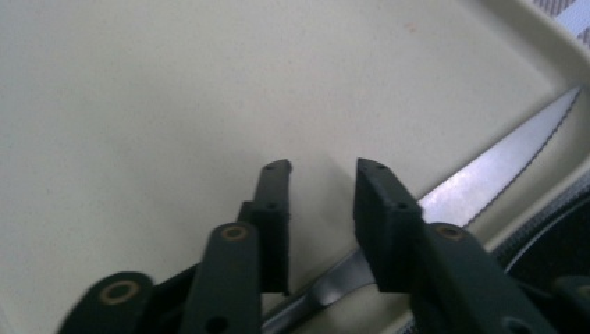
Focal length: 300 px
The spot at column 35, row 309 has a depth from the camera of 14.2 centimeters.
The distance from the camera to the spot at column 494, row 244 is 9.9 centimeters.
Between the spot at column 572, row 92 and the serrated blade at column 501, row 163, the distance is 3.7 centimeters.
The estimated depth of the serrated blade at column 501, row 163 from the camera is 11.9 centimeters.
